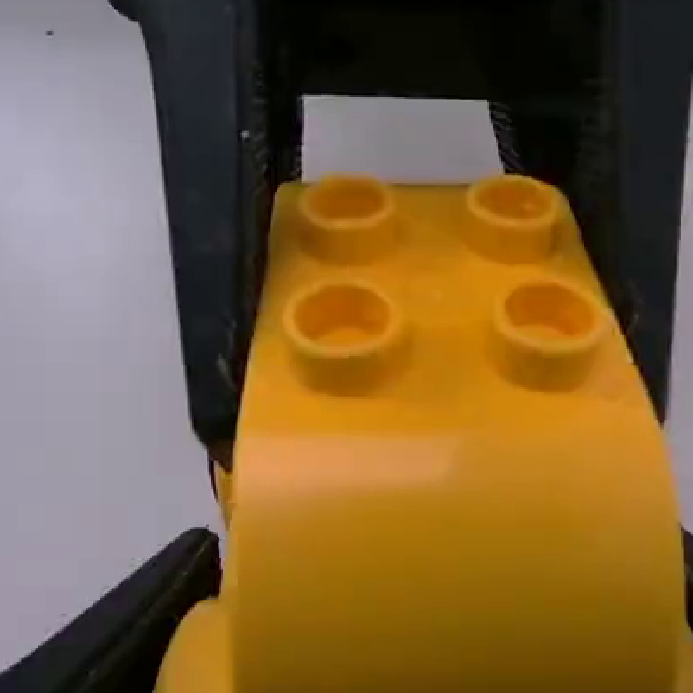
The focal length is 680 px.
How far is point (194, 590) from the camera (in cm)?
8.1
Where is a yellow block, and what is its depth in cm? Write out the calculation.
Pixel: (457, 541)
Edge pixels: (235, 450), (664, 450)
Span in pixels = 664 - 235 = 429 px
Actual span ≈ 3.5 cm
Distance from the camera = focal length * actual span / span in pixels = 680 * 3.5 / 429 = 5.5 cm
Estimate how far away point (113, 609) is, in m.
0.069
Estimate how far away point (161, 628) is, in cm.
7.2
